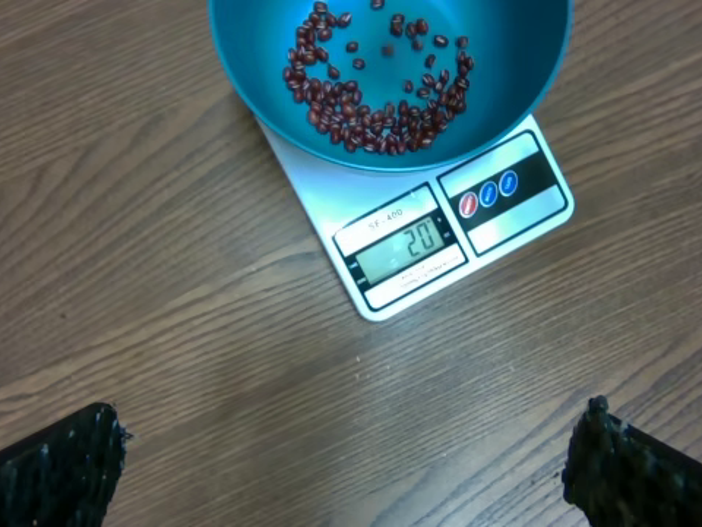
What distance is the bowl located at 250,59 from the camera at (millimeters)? 249 millimeters.
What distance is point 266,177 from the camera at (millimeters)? 313 millimeters.
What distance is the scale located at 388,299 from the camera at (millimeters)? 289 millimeters.
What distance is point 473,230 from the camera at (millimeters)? 292 millimeters.
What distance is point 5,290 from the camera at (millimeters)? 306 millimeters.
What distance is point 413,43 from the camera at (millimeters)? 279 millimeters.
